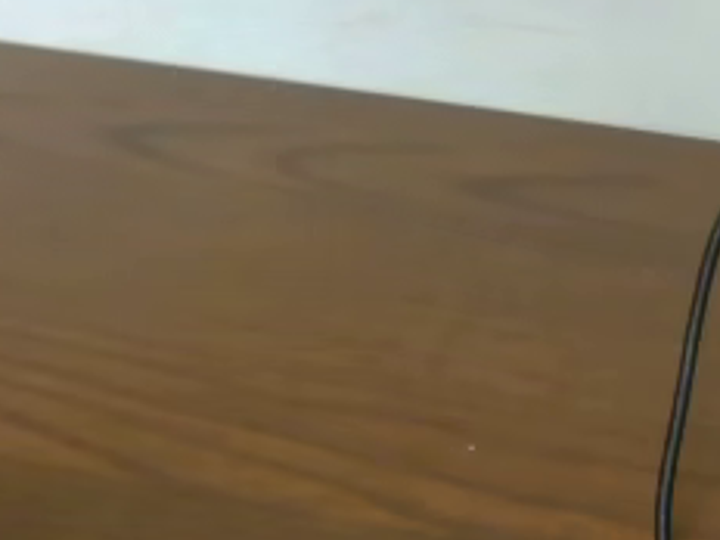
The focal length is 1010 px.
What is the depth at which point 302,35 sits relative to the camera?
632 millimetres

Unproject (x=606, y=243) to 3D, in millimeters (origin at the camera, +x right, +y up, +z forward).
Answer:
(115, 13, 460)

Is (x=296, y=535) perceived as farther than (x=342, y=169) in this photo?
No

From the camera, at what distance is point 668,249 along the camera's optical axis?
0.455 m

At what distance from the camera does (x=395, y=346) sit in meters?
0.398

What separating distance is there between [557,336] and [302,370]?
0.330 ft

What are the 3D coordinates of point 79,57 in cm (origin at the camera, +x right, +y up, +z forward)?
(-16.8, 12.9, 68.6)

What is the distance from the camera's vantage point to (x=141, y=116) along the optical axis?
600mm

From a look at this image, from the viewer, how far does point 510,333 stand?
40.0 centimetres

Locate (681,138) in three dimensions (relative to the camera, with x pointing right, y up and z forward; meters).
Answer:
(0.184, 0.077, 0.566)

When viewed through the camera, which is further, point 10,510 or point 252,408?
point 252,408

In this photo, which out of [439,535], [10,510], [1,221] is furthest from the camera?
[1,221]

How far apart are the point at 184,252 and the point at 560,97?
248 millimetres

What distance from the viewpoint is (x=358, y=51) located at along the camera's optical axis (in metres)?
0.624

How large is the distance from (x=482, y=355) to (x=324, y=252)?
10.4 centimetres

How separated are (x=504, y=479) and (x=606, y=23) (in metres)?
0.330

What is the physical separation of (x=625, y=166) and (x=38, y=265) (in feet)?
0.947

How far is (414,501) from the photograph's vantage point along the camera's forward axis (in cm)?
32.2

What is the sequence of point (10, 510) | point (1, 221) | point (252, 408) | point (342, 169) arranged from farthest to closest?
point (342, 169) > point (1, 221) > point (252, 408) > point (10, 510)

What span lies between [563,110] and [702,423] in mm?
292

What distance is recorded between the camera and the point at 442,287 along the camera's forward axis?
0.433 meters

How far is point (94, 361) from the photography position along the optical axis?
40.0 cm

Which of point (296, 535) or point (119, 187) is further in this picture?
point (119, 187)
